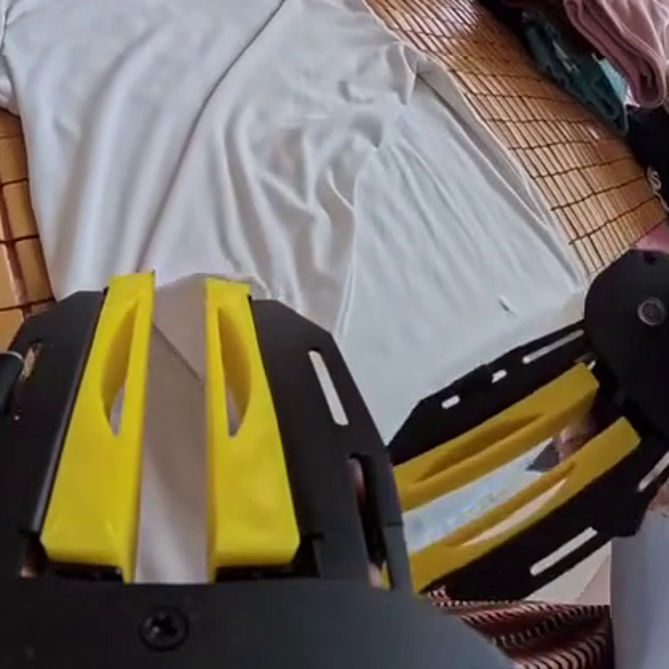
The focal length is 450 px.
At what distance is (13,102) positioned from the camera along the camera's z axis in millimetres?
202

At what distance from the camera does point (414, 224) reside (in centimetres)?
32.4

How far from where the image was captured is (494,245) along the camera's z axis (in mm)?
363

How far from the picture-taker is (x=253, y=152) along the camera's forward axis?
27.1 cm

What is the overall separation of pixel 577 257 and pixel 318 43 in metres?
0.33

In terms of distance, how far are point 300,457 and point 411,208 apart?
281 millimetres

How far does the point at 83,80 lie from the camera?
0.24 m

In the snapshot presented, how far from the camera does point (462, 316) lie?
12.39 inches

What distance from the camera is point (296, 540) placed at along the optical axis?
0.222ft

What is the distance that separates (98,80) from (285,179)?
14.9cm

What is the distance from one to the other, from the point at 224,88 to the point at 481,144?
254 mm

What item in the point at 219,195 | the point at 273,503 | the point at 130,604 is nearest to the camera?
the point at 130,604

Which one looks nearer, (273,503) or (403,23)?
(273,503)

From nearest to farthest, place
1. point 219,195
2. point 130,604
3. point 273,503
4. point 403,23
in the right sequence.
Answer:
point 130,604, point 273,503, point 219,195, point 403,23

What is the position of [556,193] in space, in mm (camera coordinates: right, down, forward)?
(253, -141, 467)

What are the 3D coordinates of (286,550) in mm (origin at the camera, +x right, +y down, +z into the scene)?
(-6, 33, 66)

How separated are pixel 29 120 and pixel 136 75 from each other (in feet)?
0.30

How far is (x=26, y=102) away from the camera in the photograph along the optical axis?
20.4 centimetres

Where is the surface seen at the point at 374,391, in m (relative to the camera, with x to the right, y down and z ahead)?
(0.023, 0.032, 0.261)

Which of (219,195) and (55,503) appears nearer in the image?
(55,503)

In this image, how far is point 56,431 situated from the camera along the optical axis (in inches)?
2.66

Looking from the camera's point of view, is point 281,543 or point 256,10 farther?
point 256,10

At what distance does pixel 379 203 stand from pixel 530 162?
264 mm
